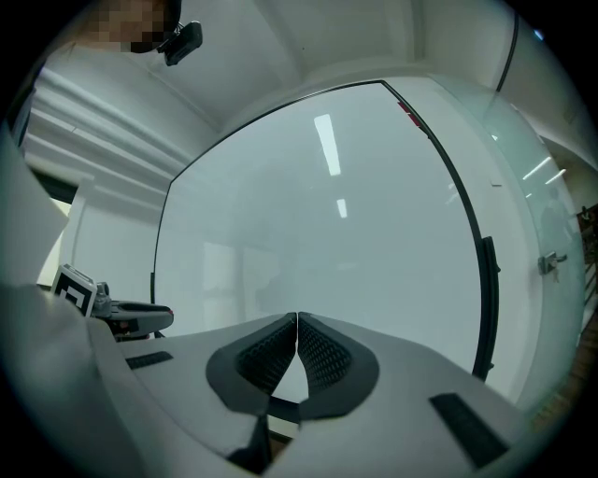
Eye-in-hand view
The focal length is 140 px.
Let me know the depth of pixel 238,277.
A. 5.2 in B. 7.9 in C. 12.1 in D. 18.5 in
C
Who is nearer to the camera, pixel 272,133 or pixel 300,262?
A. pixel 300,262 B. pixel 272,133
A
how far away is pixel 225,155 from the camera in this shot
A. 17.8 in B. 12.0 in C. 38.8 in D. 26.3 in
A
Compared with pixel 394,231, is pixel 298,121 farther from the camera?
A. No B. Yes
B
